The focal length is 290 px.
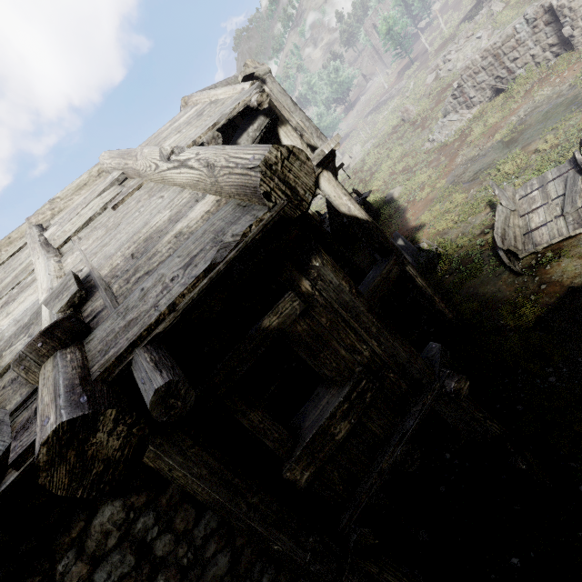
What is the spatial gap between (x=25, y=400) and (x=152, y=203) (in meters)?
2.48

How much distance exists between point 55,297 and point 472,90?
22314 millimetres

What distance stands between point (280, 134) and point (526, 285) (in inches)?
256

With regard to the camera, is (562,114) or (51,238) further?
(562,114)

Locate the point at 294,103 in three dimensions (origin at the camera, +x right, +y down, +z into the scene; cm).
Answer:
(9, -527, 816)

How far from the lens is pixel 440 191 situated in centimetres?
1407

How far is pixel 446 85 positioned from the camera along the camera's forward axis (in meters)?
23.7

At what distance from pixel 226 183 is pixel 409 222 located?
14.2 meters

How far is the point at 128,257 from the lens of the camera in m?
3.00

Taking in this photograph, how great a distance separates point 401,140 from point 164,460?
1118 inches

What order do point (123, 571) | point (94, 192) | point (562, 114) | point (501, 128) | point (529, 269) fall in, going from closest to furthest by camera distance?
point (123, 571) → point (94, 192) → point (529, 269) → point (562, 114) → point (501, 128)

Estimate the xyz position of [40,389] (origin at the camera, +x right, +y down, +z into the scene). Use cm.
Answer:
(-165, 65, 191)

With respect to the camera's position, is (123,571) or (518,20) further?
(518,20)

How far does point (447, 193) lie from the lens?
1354cm

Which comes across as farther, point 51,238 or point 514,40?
point 514,40

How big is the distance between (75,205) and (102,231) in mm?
2072

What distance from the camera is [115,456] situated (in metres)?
1.75

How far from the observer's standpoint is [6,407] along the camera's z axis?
7.19ft

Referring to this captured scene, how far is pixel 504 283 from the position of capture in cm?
727

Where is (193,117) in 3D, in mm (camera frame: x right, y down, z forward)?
(-2004, -3551, 5965)

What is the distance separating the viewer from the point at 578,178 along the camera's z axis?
637 centimetres

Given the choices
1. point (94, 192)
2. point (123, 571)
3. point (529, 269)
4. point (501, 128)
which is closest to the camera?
point (123, 571)

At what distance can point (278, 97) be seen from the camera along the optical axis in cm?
804
